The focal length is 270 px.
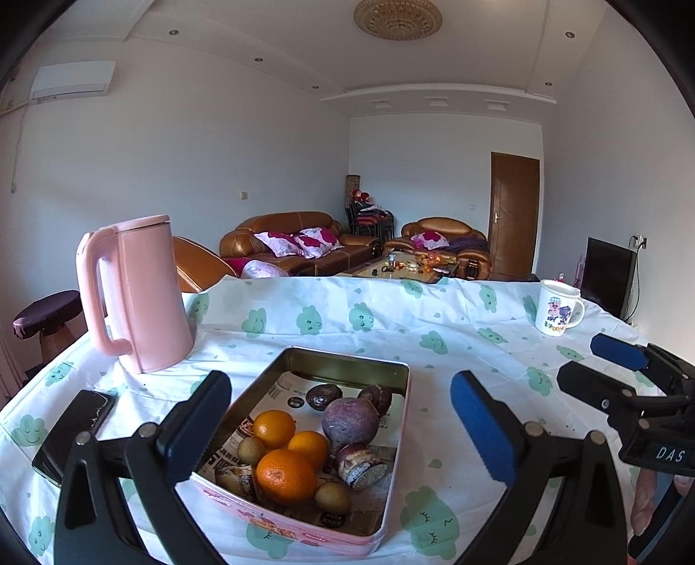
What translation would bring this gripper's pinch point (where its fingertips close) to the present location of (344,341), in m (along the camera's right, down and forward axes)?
(0.007, 0.035, 0.287)

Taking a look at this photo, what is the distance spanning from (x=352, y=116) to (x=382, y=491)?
17.932ft

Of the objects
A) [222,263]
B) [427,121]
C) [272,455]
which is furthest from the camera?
[427,121]

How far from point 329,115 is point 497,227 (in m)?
3.406

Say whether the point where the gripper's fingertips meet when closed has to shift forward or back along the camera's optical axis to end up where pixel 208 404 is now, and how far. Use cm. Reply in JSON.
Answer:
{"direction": "back", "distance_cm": 4.8}

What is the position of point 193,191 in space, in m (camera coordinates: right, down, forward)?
(-1.436, -1.041, 2.168)

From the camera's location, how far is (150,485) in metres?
0.040

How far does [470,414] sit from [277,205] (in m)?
3.502

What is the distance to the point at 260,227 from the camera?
2.737 m

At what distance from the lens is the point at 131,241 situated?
258 mm

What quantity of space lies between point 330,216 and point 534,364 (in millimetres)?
3876

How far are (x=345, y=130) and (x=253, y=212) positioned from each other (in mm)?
2781

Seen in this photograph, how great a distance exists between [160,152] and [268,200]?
60.43 inches

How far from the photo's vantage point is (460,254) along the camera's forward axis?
3220mm

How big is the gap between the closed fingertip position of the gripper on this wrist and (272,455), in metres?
0.099

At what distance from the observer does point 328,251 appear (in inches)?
120.72

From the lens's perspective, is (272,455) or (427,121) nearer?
(272,455)

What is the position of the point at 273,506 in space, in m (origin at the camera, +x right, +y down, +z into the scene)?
(-0.052, 0.163, 0.155)

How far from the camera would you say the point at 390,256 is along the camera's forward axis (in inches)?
88.59

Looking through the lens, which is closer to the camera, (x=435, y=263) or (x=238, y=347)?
(x=238, y=347)

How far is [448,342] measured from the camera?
16.11 inches

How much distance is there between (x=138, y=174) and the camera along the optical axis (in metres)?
1.610

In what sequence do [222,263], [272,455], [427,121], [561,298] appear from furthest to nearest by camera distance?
[427,121], [222,263], [561,298], [272,455]

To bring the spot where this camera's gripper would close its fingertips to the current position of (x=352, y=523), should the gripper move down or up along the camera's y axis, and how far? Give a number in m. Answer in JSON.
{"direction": "down", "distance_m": 0.133}

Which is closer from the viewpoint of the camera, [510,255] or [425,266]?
[425,266]

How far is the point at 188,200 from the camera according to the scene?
214.3 centimetres

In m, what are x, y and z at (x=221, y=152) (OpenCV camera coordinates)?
(-1.270, -1.545, 2.331)
